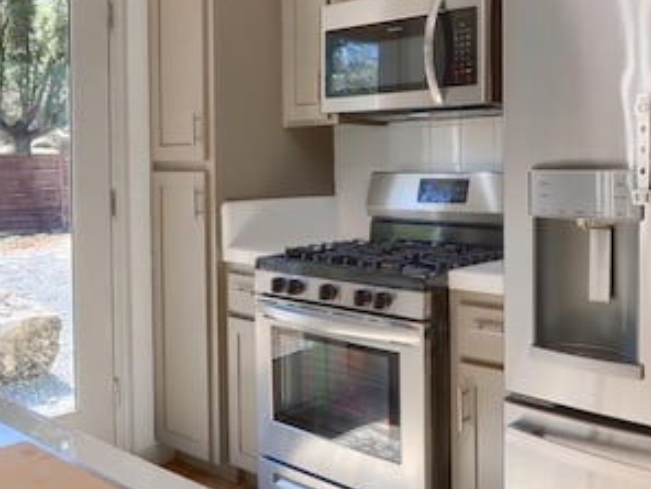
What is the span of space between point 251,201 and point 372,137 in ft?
1.76

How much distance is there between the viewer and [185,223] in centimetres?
296

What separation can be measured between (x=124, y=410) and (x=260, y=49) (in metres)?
1.52

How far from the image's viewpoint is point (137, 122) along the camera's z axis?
3.06 metres

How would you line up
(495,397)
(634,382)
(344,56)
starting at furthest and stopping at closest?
(344,56)
(495,397)
(634,382)

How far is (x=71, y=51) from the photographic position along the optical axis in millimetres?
2869

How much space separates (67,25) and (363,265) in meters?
1.51

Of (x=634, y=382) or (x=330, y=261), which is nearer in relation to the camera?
(x=634, y=382)

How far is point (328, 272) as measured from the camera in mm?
2324

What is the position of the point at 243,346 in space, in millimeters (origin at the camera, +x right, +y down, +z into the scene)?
(-284, 364, 2813)

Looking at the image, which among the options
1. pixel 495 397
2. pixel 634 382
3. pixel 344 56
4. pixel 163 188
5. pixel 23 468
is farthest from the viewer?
pixel 163 188

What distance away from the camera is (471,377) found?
2066 millimetres

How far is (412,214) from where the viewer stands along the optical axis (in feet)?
9.01

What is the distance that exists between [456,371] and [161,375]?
1.49 meters

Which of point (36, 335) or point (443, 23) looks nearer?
point (443, 23)

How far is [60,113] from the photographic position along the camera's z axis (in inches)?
113

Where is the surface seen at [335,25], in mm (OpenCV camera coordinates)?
(38, -772, 2563)

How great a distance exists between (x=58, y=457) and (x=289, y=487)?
1826 millimetres

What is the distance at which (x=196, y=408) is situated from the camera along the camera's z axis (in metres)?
3.02

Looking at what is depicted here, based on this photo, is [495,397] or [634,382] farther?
[495,397]

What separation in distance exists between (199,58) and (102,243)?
807mm

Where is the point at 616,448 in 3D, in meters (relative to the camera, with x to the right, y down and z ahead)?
(0.61, 0.42, 1.51)

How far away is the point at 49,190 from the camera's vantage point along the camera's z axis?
9.45ft
